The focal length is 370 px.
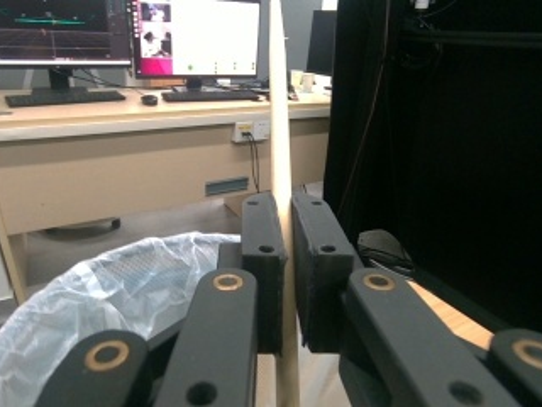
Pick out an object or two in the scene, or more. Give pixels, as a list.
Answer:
- thin wooden stick (280, 128)

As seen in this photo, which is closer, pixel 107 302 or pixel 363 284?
pixel 363 284

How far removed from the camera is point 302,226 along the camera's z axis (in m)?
0.090

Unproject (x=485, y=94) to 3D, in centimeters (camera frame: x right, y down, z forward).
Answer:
(71.8, -36.8, 128.5)

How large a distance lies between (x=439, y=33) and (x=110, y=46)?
130.4cm

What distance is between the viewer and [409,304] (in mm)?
66

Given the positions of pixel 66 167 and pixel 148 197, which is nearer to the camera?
pixel 66 167

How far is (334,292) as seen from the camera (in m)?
0.080

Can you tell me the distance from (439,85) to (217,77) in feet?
3.284

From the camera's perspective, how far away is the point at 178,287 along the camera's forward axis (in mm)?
306

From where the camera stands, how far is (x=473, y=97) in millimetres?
1328

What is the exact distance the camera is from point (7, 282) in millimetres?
1318

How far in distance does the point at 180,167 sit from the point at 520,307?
4.421 ft

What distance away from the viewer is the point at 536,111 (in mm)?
1153

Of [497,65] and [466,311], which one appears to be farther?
[466,311]

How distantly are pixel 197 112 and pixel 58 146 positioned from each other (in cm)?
53.0

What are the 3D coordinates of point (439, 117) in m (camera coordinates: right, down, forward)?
(0.649, -0.331, 1.468)

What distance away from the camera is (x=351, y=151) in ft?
5.320
